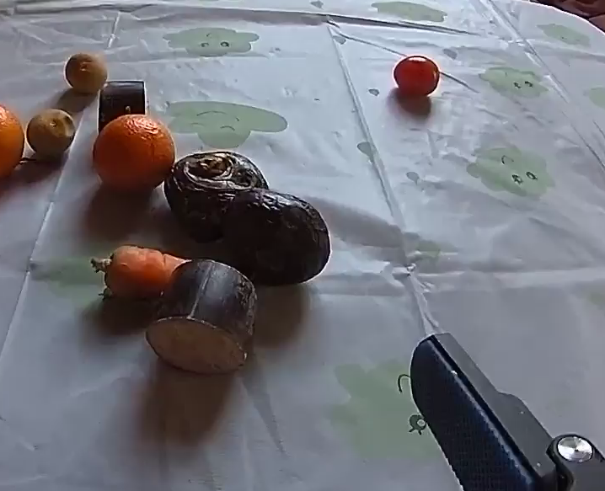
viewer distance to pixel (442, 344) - 0.107m.
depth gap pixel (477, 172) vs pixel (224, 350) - 0.100m.
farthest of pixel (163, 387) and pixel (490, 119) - Pixel (490, 119).
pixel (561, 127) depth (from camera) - 0.308m.
